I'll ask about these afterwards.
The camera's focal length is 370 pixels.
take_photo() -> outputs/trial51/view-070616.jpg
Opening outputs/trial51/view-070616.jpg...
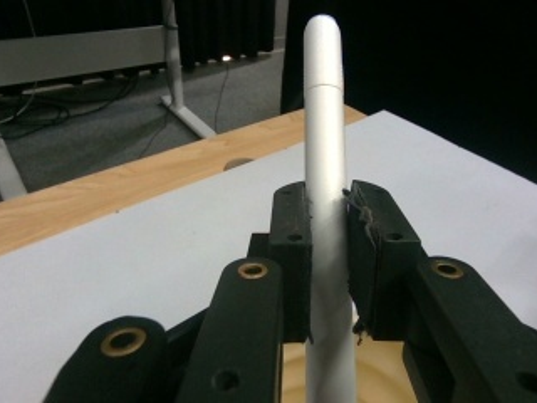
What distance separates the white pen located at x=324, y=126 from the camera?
Its depth is about 0.094 meters.
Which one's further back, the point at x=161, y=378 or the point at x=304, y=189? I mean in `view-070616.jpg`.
It would be the point at x=304, y=189.
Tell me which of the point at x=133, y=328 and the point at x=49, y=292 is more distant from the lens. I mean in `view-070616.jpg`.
The point at x=49, y=292 is farther.
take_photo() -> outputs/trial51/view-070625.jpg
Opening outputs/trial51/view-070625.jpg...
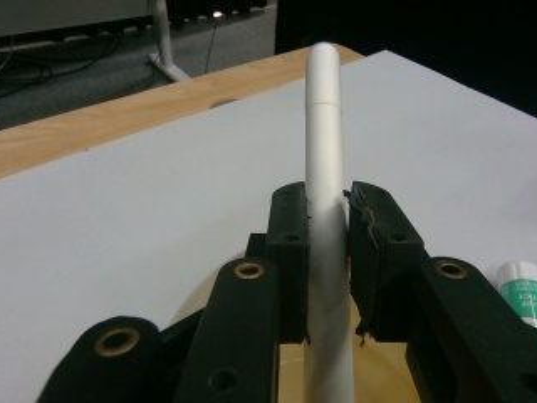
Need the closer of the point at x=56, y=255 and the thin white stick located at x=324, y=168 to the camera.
The thin white stick located at x=324, y=168 is closer.
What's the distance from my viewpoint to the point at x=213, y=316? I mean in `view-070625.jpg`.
The camera is 0.060 meters from the point at x=213, y=316.
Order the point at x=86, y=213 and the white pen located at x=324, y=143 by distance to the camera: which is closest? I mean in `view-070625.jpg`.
The white pen located at x=324, y=143, by the look of it.
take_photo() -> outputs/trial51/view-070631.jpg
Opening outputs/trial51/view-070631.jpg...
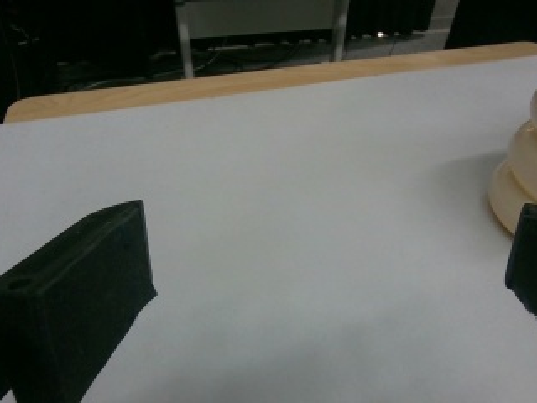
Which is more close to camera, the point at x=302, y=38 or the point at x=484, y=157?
Closer: the point at x=484, y=157
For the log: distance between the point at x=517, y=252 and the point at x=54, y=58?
Close to 2.066 meters.
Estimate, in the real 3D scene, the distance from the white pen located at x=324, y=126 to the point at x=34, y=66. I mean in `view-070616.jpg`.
I get 1.646 meters.
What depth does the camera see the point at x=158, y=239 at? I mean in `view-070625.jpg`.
0.235 meters or so.
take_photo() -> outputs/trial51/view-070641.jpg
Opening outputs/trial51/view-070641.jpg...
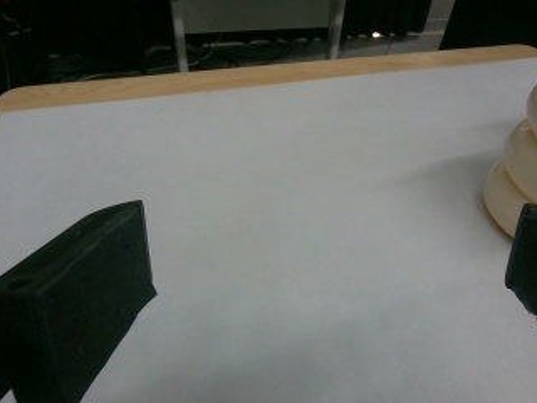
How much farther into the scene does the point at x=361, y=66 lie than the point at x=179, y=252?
0.280 meters more distance.
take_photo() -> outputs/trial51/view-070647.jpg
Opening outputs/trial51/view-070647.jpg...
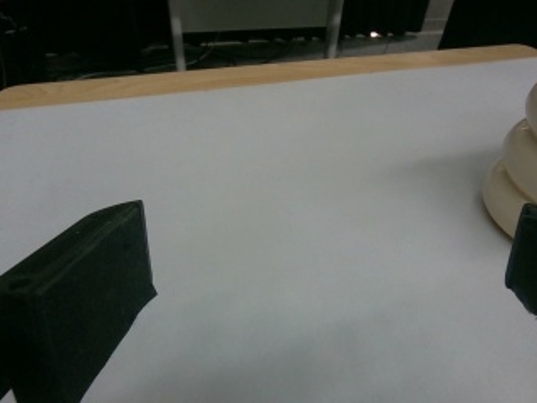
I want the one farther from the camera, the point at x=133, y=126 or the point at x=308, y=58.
The point at x=308, y=58 is the farther one.
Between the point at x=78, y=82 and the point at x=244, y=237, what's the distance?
Straight line: 0.312 meters.
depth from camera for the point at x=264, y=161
Its depth is about 0.291 meters.
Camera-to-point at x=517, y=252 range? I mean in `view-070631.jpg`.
Approximately 0.078 meters.
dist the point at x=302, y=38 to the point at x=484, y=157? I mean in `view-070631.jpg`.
I get 2.054 meters.
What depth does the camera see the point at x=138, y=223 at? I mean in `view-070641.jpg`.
0.078 meters from the camera.
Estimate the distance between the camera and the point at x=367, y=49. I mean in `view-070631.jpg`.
The point at x=367, y=49 sits about 2.257 meters away.
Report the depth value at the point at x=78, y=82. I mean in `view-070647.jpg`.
Its depth is about 0.419 meters.
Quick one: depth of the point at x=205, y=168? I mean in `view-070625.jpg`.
Somewhere near 0.288 meters.
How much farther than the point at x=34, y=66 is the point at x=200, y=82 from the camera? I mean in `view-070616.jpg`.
It's 0.738 meters farther away.
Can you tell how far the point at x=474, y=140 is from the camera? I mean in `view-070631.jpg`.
About 0.329 meters from the camera.
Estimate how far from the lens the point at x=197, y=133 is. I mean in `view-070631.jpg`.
About 0.330 meters from the camera.
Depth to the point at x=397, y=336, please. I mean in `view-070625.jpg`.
It's about 0.078 meters away.
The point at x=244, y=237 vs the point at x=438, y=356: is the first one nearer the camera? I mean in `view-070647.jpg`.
No.
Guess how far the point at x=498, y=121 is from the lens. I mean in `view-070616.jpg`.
The point at x=498, y=121 sits about 0.745 meters away.
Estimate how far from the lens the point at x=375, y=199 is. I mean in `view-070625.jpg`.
Approximately 0.088 meters.
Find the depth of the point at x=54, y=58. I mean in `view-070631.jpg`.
It's about 1.736 meters away.
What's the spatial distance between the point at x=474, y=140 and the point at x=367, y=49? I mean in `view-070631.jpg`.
Around 2.174 meters.
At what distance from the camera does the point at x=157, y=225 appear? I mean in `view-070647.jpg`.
Its depth is about 0.236 meters.
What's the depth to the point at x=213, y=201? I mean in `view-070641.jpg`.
0.258 meters, roughly.
